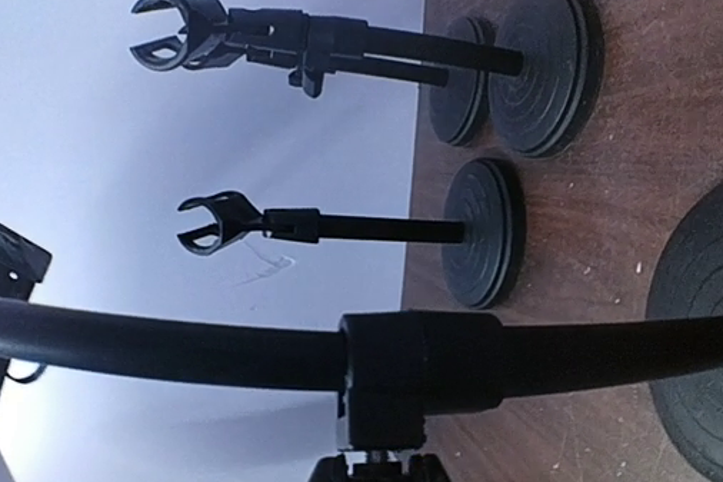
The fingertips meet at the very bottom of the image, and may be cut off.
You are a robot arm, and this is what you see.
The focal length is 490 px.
**Question:** Does the clip stand at (482, 232) lie closer than 30 cm to the tips of the claw?
1) Yes
2) No
**Answer:** 1

